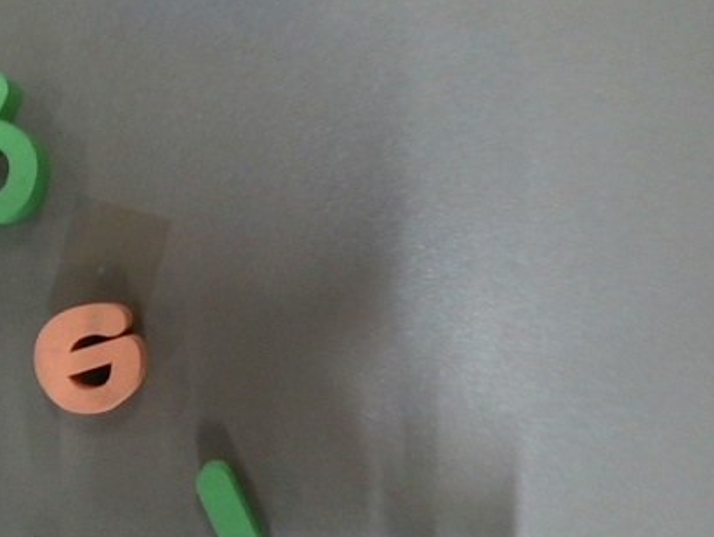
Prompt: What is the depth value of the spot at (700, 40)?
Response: 17.2 centimeters, roughly.

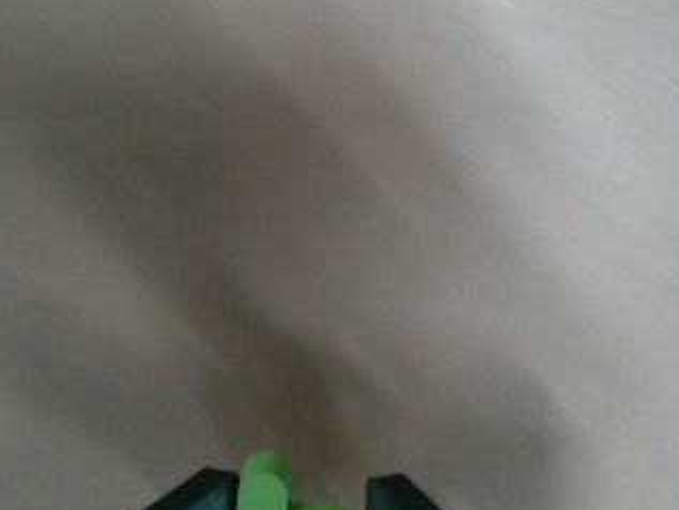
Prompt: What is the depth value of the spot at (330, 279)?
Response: 15.9 centimeters, roughly.

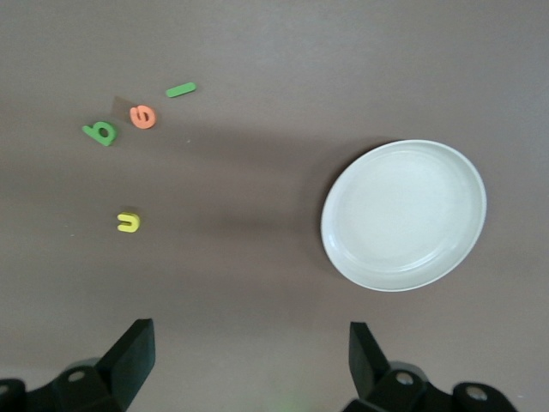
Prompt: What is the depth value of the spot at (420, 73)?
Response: 36.3 centimeters, roughly.

